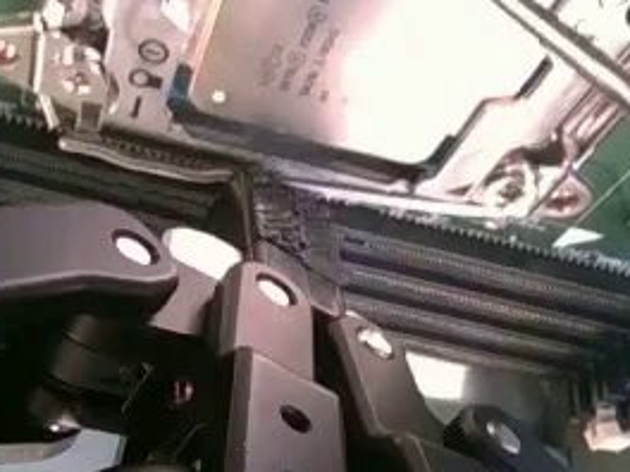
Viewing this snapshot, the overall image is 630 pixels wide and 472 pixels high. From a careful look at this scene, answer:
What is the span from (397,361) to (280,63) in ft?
0.143

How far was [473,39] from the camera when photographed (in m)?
0.124

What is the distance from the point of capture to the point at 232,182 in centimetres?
15.7

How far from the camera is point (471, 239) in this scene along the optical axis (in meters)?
0.176

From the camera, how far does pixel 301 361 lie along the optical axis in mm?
111

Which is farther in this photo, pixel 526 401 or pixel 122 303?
pixel 526 401

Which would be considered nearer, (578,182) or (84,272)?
(84,272)

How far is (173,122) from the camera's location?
0.461 feet

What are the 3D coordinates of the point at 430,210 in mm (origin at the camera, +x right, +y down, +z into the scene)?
(20, -4, 165)

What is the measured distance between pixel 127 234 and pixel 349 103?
0.039m

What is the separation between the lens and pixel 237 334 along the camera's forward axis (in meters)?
0.104

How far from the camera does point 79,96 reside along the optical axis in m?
0.139

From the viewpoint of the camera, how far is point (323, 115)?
13.8 cm

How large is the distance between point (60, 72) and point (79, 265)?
0.140 feet

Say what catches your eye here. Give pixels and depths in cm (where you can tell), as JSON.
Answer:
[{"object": "locking lever", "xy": [545, 27]}, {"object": "silver cpu cover", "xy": [521, 151], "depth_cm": 14.6}]

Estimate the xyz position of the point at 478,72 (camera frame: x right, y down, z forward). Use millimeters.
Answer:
(22, -22, 130)

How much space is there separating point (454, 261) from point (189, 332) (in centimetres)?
7.8
